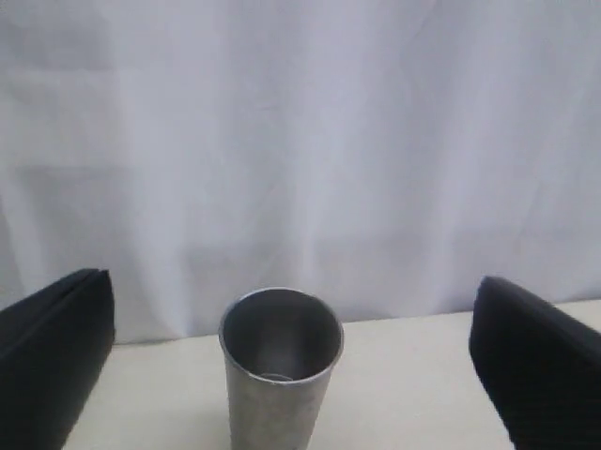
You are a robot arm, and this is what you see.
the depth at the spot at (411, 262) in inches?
20.4
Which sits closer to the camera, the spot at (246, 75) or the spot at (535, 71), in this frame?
spot at (246, 75)
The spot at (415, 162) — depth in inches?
17.8
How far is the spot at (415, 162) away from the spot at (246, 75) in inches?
7.4
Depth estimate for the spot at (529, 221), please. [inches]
20.8
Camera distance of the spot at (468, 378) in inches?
19.1
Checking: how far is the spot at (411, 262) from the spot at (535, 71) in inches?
9.0
